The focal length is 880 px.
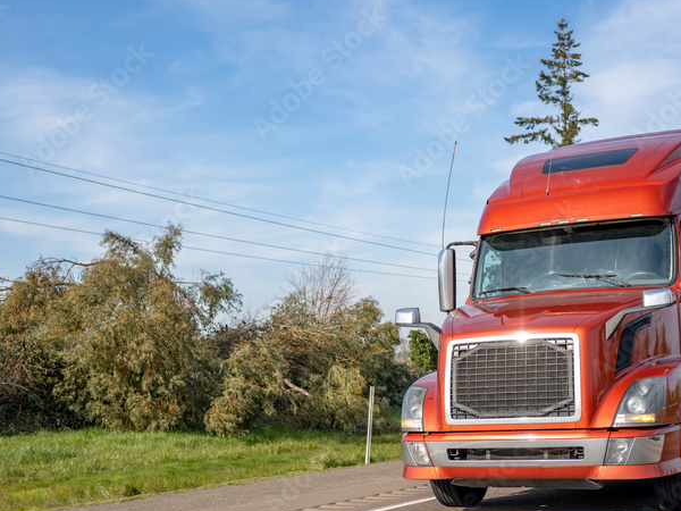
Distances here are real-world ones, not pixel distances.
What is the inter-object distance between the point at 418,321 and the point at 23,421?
15966mm

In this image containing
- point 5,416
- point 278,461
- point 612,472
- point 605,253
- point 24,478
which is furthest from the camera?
point 5,416

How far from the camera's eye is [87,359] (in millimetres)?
21642

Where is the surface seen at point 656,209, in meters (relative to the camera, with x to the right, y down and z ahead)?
(3.25, -0.47, 8.99)

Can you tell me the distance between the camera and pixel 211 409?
21.7 meters

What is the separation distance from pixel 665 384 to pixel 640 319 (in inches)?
28.2

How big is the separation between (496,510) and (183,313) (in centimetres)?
1446

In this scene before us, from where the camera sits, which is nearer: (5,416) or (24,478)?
(24,478)

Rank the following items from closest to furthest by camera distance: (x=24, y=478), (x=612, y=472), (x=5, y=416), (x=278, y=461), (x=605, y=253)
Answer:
(x=612, y=472), (x=605, y=253), (x=24, y=478), (x=278, y=461), (x=5, y=416)

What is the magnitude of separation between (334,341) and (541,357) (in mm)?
16517

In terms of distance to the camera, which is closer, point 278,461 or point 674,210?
point 674,210

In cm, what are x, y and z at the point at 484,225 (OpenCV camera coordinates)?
(160, -33, 982)

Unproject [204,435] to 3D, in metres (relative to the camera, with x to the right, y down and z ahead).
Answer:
(-3.33, 4.43, 21.75)

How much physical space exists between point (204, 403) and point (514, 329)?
1548 centimetres

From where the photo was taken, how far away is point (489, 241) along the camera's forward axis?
976 cm

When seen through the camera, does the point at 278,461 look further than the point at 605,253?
Yes

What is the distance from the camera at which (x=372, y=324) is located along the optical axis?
25414mm

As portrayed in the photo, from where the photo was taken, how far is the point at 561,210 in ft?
30.7

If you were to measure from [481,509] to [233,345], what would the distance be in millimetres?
15322

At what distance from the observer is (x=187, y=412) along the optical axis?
874 inches

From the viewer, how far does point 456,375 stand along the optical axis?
824cm

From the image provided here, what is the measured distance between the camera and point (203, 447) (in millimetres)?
20176

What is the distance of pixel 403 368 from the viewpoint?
98.4 ft
